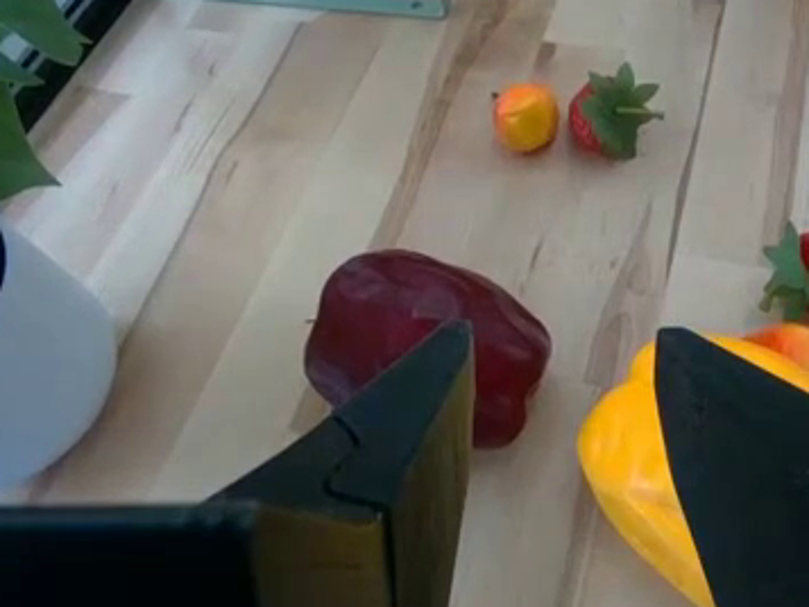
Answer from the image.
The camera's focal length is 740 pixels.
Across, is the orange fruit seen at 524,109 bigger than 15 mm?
yes
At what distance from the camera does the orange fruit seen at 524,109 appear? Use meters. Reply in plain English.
Along the camera's viewing axis, the orange fruit seen at 524,109 is 0.326 m out.
